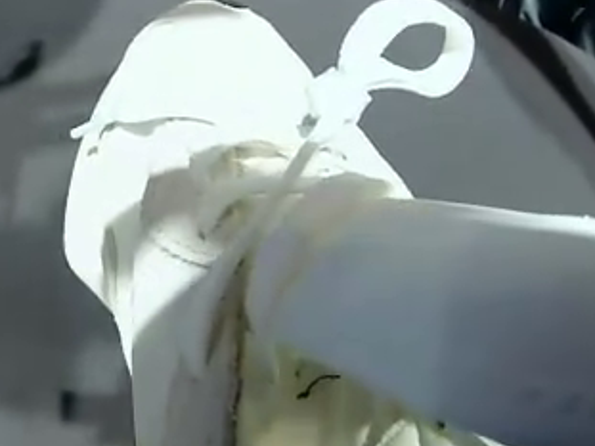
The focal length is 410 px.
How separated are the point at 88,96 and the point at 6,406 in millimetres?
192

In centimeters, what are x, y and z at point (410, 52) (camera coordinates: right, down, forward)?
(9.2, -13.0, 28.2)

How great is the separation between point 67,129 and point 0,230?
7.4 centimetres

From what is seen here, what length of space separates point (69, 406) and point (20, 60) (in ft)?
0.79

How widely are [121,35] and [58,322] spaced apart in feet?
0.65

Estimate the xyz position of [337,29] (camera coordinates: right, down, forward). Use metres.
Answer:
(0.038, -0.142, 0.276)

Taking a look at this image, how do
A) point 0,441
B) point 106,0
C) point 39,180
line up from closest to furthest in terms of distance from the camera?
point 0,441
point 39,180
point 106,0

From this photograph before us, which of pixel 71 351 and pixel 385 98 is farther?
pixel 385 98

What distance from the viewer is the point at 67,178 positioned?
20.2 cm

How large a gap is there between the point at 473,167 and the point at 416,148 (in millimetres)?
45

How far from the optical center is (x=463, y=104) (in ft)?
0.91

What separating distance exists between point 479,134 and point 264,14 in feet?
0.56

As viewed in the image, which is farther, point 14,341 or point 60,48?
point 60,48

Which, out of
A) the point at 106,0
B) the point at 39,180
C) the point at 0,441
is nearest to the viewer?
the point at 0,441

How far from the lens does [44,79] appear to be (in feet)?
0.73

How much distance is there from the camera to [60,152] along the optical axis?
0.21 metres

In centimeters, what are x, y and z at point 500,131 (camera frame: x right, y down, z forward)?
(15.7, -7.5, 27.7)

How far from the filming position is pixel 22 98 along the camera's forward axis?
0.21 metres

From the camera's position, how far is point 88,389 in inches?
6.62

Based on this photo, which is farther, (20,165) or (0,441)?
(20,165)

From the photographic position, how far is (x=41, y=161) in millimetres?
203

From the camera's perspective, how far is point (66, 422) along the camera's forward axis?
160 millimetres

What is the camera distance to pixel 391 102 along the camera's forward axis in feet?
0.85
